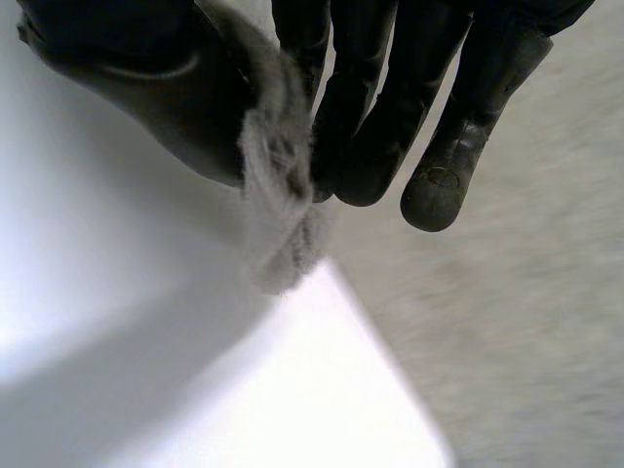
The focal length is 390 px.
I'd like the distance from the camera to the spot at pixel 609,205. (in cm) 44.9 cm
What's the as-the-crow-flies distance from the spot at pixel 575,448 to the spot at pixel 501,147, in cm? 40.9 cm
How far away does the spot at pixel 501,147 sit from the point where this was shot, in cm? 49.5 cm
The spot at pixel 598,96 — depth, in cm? 43.9 cm
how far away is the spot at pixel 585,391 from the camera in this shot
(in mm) 487 mm
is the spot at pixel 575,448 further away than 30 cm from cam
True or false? true
